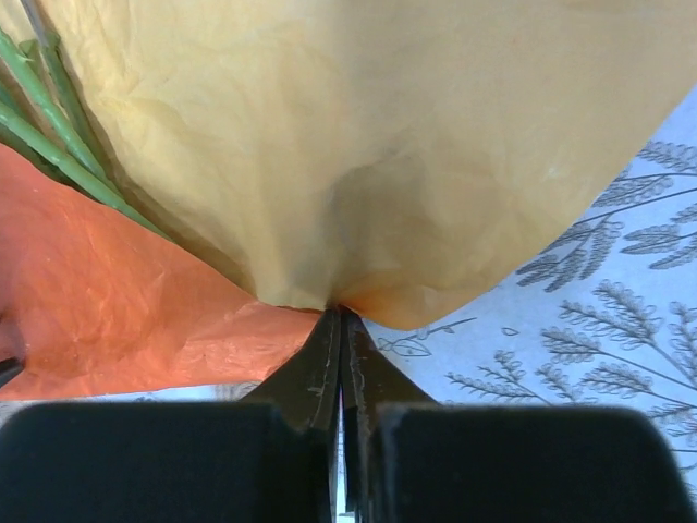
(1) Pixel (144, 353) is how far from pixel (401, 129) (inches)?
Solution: 4.9
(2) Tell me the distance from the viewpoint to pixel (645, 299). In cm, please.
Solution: 12.3
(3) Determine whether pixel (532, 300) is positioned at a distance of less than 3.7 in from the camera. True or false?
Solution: False
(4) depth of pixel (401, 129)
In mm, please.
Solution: 126
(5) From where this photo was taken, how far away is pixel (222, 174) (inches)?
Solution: 5.8
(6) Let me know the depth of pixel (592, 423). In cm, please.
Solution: 3.2
